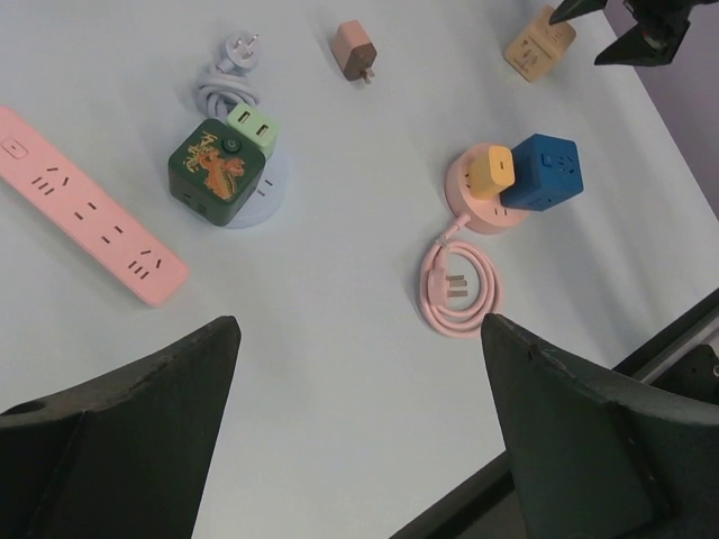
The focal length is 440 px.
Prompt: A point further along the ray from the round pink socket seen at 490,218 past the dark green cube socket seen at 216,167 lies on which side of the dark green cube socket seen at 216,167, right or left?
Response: left

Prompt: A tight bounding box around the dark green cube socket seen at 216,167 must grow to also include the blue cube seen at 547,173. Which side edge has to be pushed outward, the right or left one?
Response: right

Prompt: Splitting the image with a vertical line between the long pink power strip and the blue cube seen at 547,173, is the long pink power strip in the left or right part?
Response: left

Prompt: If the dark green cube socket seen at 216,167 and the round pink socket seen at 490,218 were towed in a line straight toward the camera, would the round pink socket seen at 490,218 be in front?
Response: no

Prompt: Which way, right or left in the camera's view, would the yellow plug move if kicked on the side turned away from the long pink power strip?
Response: left

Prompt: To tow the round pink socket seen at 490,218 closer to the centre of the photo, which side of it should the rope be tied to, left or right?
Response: left

